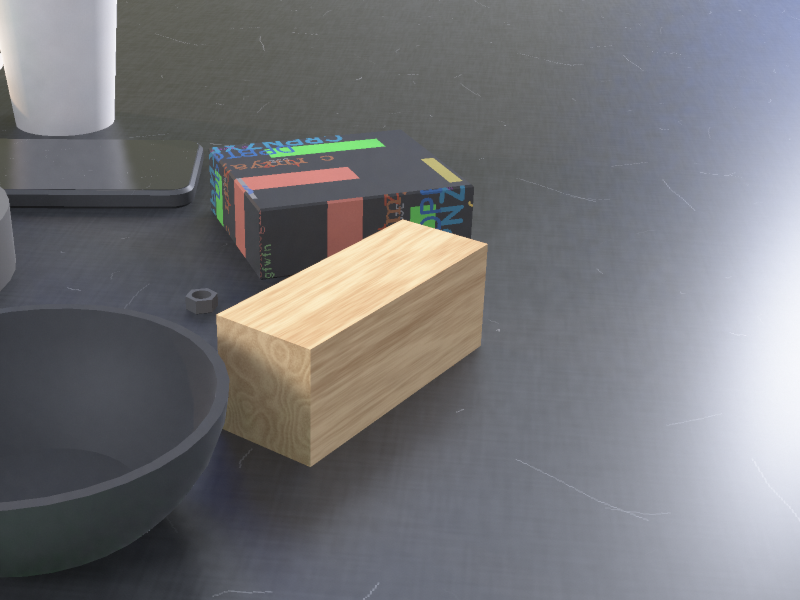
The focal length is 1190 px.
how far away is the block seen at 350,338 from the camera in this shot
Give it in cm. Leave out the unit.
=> 32.6
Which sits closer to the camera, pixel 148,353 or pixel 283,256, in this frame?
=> pixel 148,353
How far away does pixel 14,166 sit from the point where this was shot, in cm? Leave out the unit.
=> 51.1
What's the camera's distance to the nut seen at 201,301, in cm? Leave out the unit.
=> 40.7
